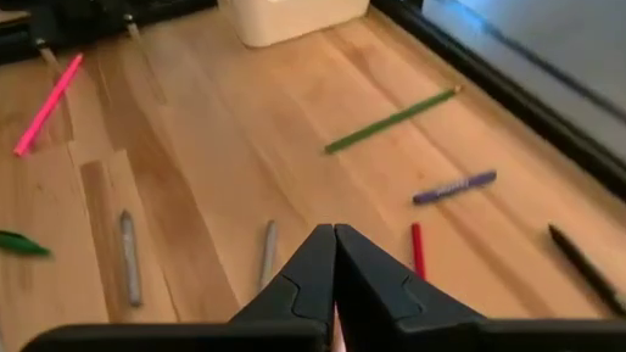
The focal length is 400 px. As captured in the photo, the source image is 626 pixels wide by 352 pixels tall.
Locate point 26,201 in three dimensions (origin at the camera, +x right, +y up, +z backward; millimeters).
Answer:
(-255, -23, -339)

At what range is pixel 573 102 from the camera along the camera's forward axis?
1623mm

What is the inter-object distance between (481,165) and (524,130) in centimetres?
6.8

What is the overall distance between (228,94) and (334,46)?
0.147 m

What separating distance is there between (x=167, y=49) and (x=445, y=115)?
1.110 ft

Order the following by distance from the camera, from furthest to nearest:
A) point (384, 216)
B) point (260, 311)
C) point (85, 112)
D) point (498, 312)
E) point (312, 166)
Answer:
1. point (85, 112)
2. point (312, 166)
3. point (384, 216)
4. point (498, 312)
5. point (260, 311)

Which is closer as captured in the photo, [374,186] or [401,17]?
[374,186]

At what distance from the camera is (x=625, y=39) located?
6.192ft

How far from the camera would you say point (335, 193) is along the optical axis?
13.56 inches

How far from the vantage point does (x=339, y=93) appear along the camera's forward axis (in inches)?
16.84

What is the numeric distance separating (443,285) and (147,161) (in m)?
0.280

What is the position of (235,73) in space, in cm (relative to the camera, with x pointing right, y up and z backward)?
(-8.9, 11.8, -45.1)

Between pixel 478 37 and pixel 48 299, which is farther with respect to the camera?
pixel 478 37

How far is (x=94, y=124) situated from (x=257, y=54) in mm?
200

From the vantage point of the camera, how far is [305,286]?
0.069 m

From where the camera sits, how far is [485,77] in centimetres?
42.4

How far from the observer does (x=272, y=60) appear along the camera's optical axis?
0.465 m

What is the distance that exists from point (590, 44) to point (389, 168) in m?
2.041

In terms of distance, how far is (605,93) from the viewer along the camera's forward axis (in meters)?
1.655

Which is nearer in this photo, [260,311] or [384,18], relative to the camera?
[260,311]

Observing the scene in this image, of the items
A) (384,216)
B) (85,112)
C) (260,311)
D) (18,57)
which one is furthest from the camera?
(18,57)

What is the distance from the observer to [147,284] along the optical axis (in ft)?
0.956

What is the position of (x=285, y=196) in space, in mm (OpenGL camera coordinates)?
(-24, -18, -342)
